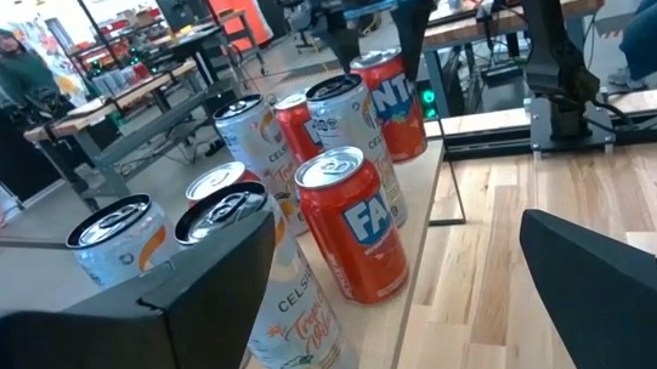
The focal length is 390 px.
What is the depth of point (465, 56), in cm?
296.3
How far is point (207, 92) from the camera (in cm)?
350.4
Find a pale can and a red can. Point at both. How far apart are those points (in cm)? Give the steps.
Pale can: pixel (300, 305), depth ≈ 22.6 cm
Red can: pixel (352, 228), depth ≈ 28.4 cm
Offset across the image ≈ 4.5 cm
Depth offset = 28.4 − 22.6 = 5.8 cm
Straight-line distance = √(offset across the image² + depth offset²) = √(4.5² + 5.8²) = 7.3 cm
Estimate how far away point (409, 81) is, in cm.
41.9
